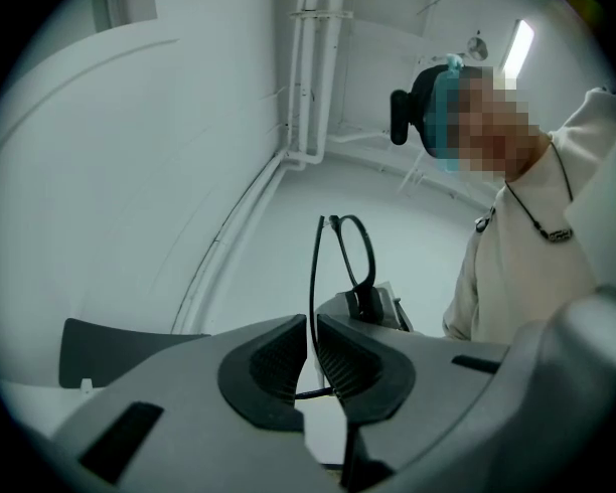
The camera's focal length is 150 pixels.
### Pixel (285, 147) vs pixel (339, 157): is the first one farther from the camera? (yes/no)
No

### Quick check: how far is pixel (325, 163) from pixel (246, 283), in m?
Pixel (325, 163) and pixel (246, 283) are 1.83 m apart.

### what depth is pixel (246, 283) at
I need it in m.
Pixel (246, 283) appears at a camera distance of 1.09 m.

### Give the depth of pixel (410, 303) relative to the camera. I need it in m.
Looking through the camera, pixel (410, 303) is about 1.10 m away.

### camera to pixel (233, 186) distance pls
I need it in m.
Pixel (233, 186) sits 1.00 m from the camera.

### the camera and pixel (325, 163) less than 1 m apart? (yes/no)
No

### Please compute the straight-line distance between pixel (233, 186) and pixel (339, 157). I need it in m.
A straight line from pixel (233, 186) to pixel (339, 157) would be 1.75 m long.

### What depth would a depth sensor at the camera report for pixel (371, 171), in m?
In camera coordinates, pixel (371, 171) has a depth of 1.98 m.

